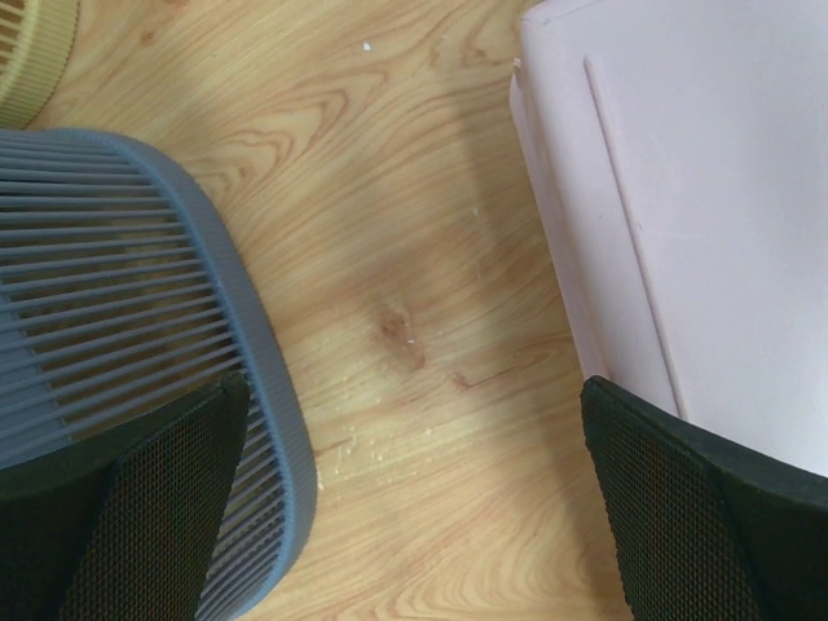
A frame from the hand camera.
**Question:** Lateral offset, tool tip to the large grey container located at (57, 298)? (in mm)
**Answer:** Left 108 millimetres

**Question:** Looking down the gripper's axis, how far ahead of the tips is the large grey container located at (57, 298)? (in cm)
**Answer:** 2.8 centimetres

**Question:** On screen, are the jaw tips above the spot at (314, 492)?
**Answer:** Yes

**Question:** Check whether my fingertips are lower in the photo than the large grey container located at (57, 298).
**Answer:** Yes

